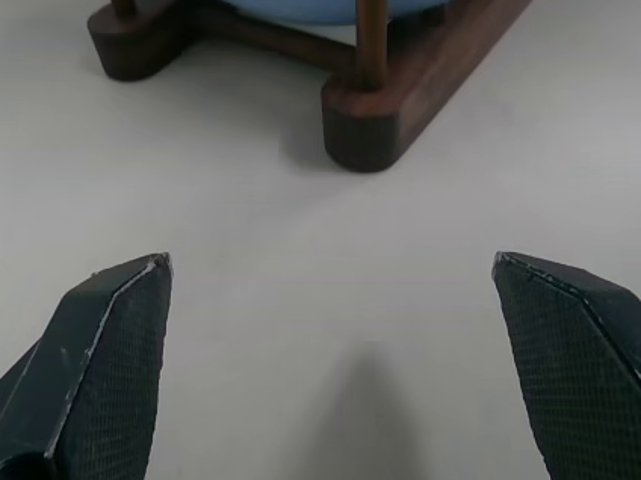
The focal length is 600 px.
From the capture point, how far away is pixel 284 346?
132 mm

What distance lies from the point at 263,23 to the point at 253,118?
3.7cm

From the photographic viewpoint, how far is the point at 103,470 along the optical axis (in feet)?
0.22

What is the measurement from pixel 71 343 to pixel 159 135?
13.0 centimetres

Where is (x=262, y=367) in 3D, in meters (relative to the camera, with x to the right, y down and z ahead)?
(-0.013, 0.027, 0.128)

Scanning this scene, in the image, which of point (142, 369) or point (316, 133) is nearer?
point (142, 369)

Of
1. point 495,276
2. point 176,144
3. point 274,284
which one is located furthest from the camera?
point 176,144

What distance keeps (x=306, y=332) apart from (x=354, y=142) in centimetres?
5.5

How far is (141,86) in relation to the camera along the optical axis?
20.7cm

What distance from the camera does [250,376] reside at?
127 millimetres

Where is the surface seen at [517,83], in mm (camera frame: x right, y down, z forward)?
(64, -51, 197)

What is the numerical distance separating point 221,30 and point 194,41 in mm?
18

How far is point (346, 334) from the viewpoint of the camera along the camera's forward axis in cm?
13.4

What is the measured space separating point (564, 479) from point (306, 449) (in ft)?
0.16

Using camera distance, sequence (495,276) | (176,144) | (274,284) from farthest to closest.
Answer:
(176,144) → (274,284) → (495,276)

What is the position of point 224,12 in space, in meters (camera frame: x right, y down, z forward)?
(-0.034, -0.081, 0.207)

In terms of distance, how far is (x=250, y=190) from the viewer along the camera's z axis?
0.551ft

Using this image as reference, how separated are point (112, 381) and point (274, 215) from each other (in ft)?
0.31

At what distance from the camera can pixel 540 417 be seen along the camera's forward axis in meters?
0.09

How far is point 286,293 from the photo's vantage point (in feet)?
0.47

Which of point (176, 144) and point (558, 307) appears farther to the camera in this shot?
point (176, 144)

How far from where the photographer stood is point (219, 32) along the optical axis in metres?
0.21

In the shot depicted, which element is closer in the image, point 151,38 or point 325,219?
point 325,219
